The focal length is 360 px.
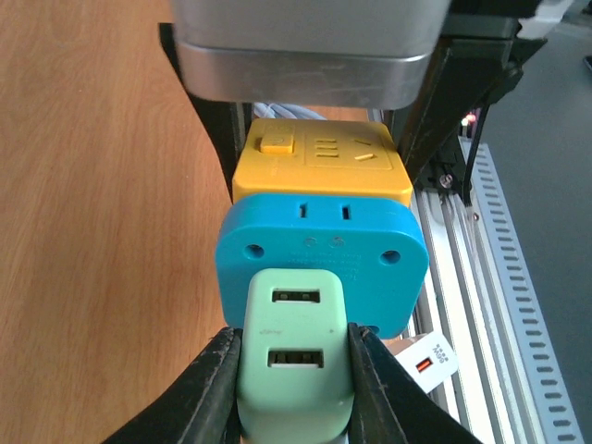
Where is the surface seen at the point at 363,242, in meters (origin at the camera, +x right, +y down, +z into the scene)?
(0.020, 0.007, 0.103)

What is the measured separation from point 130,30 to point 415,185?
0.352 metres

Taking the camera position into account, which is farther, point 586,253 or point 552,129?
point 552,129

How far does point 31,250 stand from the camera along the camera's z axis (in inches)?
10.68

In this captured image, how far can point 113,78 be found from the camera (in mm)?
356

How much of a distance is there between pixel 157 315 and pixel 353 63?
0.252 meters

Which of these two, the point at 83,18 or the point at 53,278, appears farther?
the point at 83,18

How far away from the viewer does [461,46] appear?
4.22 inches

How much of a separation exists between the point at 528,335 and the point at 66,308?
408 mm

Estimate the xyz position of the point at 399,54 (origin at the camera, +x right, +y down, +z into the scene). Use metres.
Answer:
(0.023, -0.036, 0.078)

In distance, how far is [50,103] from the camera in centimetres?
32.7

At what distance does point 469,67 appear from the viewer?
0.111 metres

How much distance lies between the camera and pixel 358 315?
0.122 metres

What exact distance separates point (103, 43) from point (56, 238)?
21.8 cm

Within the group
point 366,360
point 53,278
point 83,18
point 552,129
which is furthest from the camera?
point 552,129

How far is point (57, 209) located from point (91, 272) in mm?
61

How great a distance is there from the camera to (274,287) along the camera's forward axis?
9.8 cm

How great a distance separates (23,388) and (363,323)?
242mm

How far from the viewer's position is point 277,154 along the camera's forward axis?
13.1cm

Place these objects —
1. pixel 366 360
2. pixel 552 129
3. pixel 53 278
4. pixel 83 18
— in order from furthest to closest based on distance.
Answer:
1. pixel 552 129
2. pixel 83 18
3. pixel 53 278
4. pixel 366 360

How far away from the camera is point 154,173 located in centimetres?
32.4

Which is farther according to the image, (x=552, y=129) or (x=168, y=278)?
(x=552, y=129)

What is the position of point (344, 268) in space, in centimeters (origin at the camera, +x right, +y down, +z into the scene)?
(1.5, 1.5, 10.9)
